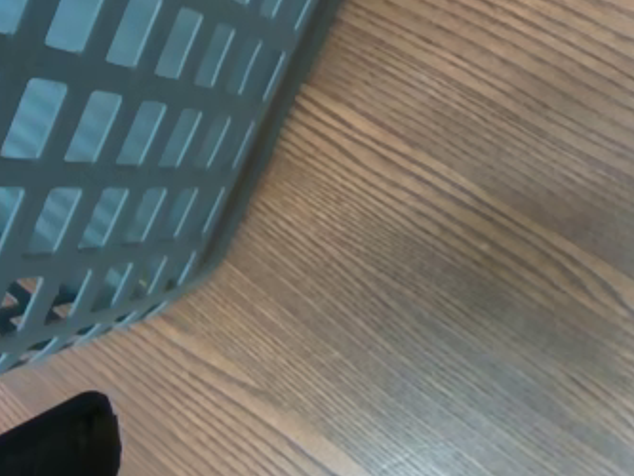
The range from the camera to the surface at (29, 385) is 45 cm.
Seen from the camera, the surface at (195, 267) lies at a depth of 34 cm.
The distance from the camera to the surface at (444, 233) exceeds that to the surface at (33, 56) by 12 cm.
